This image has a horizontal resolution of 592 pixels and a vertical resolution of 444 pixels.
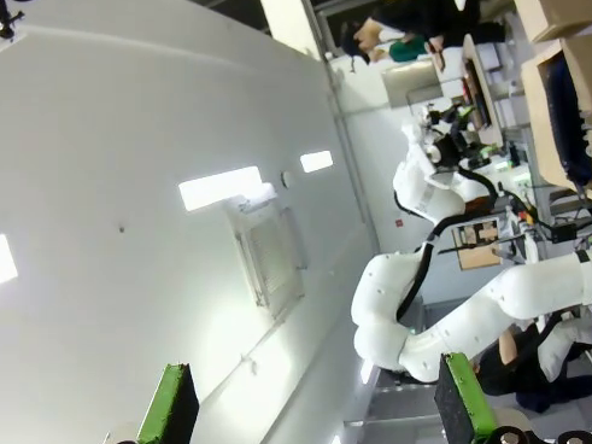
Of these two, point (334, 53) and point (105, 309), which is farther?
point (334, 53)

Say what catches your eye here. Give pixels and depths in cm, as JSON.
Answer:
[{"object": "white wall", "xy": [86, 175], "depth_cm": 191.2}]

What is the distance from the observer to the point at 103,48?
2136mm

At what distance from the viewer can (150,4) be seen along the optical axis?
259.2cm

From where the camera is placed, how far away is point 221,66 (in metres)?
3.343

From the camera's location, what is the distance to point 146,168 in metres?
2.323

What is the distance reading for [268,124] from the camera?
3.946 metres

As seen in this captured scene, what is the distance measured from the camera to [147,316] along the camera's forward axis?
2107mm

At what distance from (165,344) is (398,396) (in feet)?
11.368

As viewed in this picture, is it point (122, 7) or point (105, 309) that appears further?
point (122, 7)

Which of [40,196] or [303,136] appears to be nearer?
[40,196]

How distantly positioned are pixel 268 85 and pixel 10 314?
129.73 inches

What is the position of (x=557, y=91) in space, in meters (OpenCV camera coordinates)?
(0.414, -0.215, 0.594)

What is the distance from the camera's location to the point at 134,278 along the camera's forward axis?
6.821ft

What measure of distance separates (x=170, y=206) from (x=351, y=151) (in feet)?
13.937

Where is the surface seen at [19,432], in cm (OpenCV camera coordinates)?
(-105.1, 77.7, 129.6)

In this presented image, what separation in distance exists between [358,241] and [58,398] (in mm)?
4612

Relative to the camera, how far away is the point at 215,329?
258.2 centimetres
